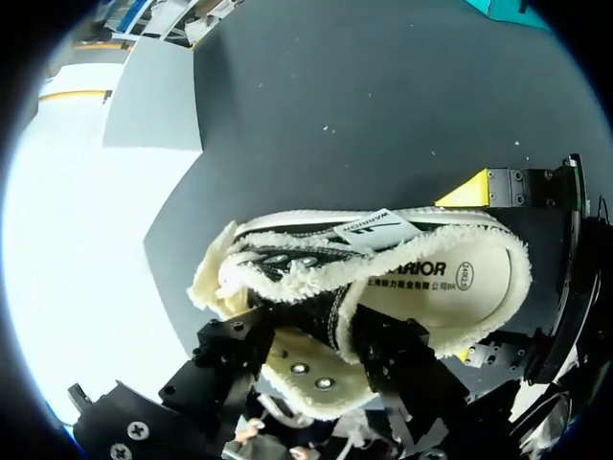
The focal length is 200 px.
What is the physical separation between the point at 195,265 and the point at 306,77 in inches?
11.56

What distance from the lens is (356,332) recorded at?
0.085m

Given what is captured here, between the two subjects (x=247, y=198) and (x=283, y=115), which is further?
(x=247, y=198)

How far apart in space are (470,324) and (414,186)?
0.348ft

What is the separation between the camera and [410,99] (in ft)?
0.378

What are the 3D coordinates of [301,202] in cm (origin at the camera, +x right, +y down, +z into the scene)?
(-0.9, -2.9, 17.4)

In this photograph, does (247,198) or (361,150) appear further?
(247,198)

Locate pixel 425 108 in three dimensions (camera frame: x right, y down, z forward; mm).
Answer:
(85, -95, 112)

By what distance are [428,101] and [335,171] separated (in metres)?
0.097

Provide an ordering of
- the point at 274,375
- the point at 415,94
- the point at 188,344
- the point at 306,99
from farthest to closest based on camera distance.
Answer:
the point at 188,344 → the point at 306,99 → the point at 415,94 → the point at 274,375

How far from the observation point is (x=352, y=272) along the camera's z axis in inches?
3.38

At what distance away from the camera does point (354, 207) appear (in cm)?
15.2

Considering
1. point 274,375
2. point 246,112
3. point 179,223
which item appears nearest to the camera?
point 274,375

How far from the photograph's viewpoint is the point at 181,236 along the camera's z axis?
0.290 m

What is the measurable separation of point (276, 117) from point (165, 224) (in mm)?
307

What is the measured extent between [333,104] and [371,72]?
46 mm

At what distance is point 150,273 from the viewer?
0.428m

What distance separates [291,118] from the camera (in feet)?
0.541

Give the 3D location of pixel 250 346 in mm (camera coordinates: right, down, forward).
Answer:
(-27, 48, 76)

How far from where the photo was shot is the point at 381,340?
0.070 metres

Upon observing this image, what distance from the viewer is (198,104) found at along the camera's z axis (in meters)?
0.232

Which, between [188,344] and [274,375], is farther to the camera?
[188,344]

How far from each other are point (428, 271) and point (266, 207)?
0.495ft
